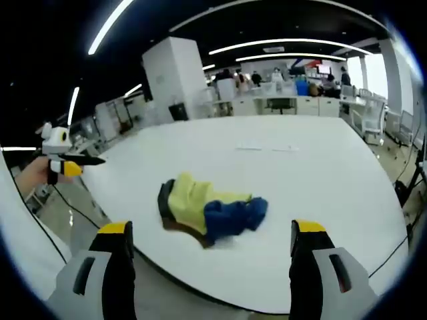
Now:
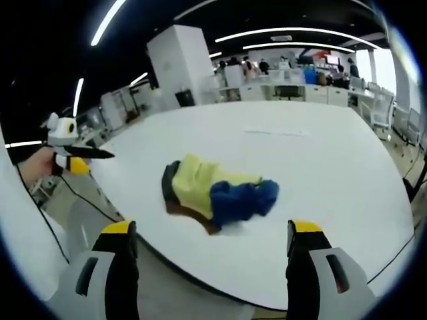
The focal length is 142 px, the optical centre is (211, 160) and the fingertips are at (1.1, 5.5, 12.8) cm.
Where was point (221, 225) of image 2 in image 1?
[214, 240]
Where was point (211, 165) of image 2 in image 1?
[204, 184]
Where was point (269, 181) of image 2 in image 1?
[259, 199]
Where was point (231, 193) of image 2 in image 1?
[223, 211]
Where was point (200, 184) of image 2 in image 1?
[194, 202]
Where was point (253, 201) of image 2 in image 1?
[243, 218]
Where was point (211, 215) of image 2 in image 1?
[205, 231]
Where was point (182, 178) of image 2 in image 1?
[177, 196]
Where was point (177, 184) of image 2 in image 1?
[172, 202]
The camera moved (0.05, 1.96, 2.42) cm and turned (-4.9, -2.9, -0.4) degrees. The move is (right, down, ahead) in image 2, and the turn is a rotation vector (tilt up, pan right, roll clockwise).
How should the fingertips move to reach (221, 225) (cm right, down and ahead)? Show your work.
Match in image 1: (214, 240)
Lens distortion: too large to triangulate
Depth ≈ 26.3 cm
Right of the camera ≈ 2.0 cm
Down from the camera ≈ 13.0 cm
From the fingertips = (right, down, depth) − fingertips = (2.0, 13.0, 26.3) − (1.1, 5.5, 12.8) = (0.9, 7.5, 13.5) cm
Would closing now pinch that exact spot? no
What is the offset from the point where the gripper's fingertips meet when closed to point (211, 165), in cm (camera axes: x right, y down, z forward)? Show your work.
Match in image 1: (204, 184)
Lens distortion: small
Corrected for the turn = (204, 184) rotated by (4.9, 2.9, 0.4) degrees = (211, 172)
Disparity in y = 172 − 165 = 7 px, too small to triangulate
Depth ≈ 36.2 cm
Right of the camera = (x − centre x) × depth / focal length = (211 − 211) × 36.2 / 142 = 0.0 cm
Down from the camera = (y − centre y) × depth / focal length = (165 − 160) × 36.2 / 142 = 1.3 cm
From the fingertips = (right, down, depth) − fingertips = (0.0, 1.3, 36.2) − (1.1, 5.5, 12.8) = (-1.1, -4.2, 23.4) cm
Would closing now pinch that exact spot? no
